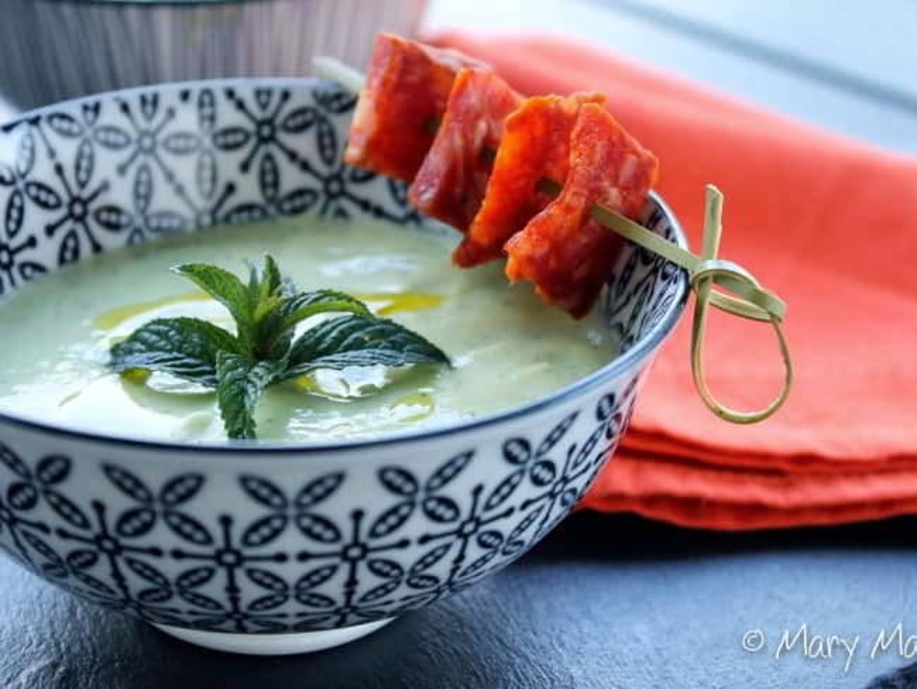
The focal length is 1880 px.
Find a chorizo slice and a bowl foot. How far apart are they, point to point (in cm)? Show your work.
Chorizo slice: pixel (567, 219), depth ≈ 38.2 cm
Bowl foot: pixel (272, 640), depth ≈ 35.7 cm
Gap in the image plane ≈ 10.0 cm
Depth gap = 38.2 - 35.7 = 2.5 cm
Distance = sqrt(gap in the image plane^2 + depth gap^2) = sqrt(10.0^2 + 2.5^2) = 10.3 cm
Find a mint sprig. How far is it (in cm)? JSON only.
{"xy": [267, 340], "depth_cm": 37.1}
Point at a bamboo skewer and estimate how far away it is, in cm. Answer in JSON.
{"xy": [686, 260], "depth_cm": 36.1}
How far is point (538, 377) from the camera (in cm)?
37.4
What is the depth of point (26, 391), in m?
0.375
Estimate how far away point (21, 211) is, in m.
0.423
